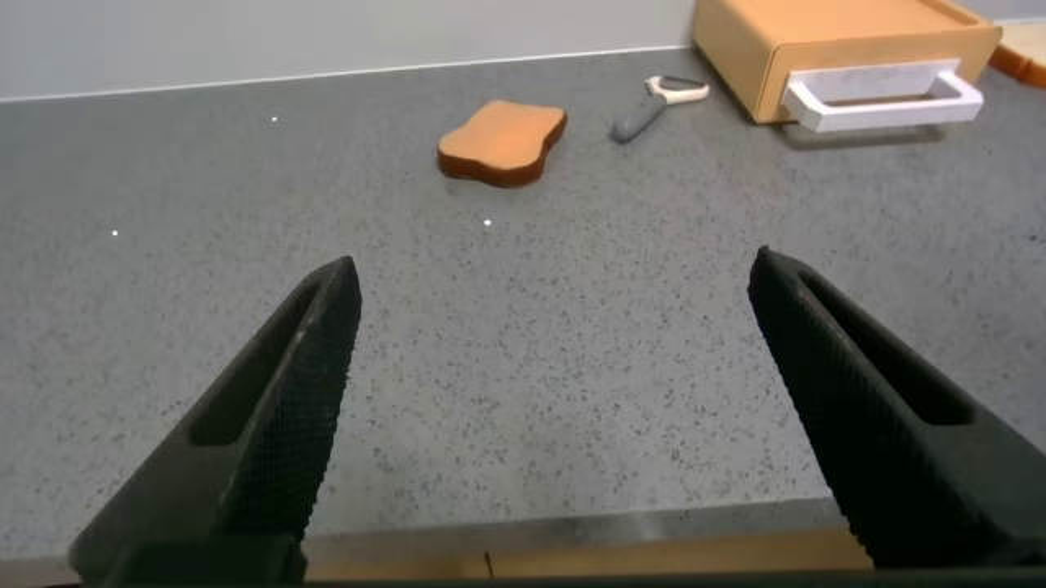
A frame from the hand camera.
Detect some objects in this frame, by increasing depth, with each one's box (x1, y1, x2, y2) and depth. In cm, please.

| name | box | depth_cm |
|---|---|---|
| wooden box | [693, 0, 1002, 127] | 45.4 |
| toy bread slice | [438, 100, 567, 188] | 46.5 |
| grey peeler | [610, 75, 709, 144] | 54.0 |

